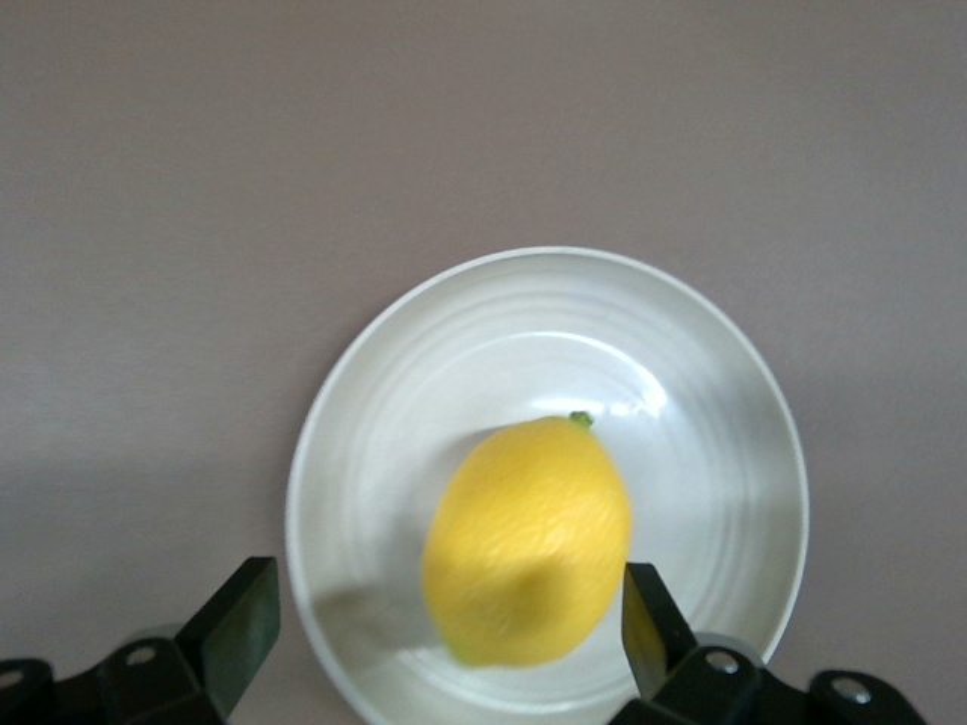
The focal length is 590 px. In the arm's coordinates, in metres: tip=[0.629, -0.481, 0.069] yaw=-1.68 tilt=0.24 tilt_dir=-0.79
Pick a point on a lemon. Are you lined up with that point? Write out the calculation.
Lemon: at (525, 552)
Spot straight below the gripper: (449, 583)
Error right in the picture ≈ 0.022 m
Error up in the picture ≈ 0.009 m
Picture right, in the arm's axes = (cos(yaw), sin(yaw)) = (cos(-1.68), sin(-1.68)) = (-0.109, -0.994)
Picture up, in the arm's axes = (-sin(yaw), cos(yaw)) = (0.994, -0.109)
Move = error right × picture right + error up × picture up = 0.022 × (-0.109, -0.994) + 0.009 × (0.994, -0.109) = (0.007, -0.023) m
New position = tip + move = (0.629, -0.481) + (0.007, -0.023) = (0.636, -0.504) m
Length of the move = √(0.007² + (-0.023)²) = 0.024 m
Lined up (within 0.02 m)? 0.024 ≥ 0.02, so no
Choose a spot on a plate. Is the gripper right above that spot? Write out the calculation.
Plate: at (519, 336)
Spot straight below the gripper: (449, 583)
Error right in the picture ≈ 0.033 m
Error up in the picture ≈ 0.082 m
Picture right, in the arm's axes = (cos(yaw), sin(yaw)) = (cos(-1.68), sin(-1.68)) = (-0.109, -0.994)
Picture up, in the arm's axes = (-sin(yaw), cos(yaw)) = (0.994, -0.109)
Move = error right × picture right + error up × picture up = 0.033 × (-0.109, -0.994) + 0.082 × (0.994, -0.109) = (0.078, -0.042) m
New position = tip + move = (0.629, -0.481) + (0.078, -0.042) = (0.707, -0.523) m
Length of the move = √(0.078² + (-0.042)²) = 0.089 m
Lined up (within 0.02 m)? 0.089 ≥ 0.02, so no
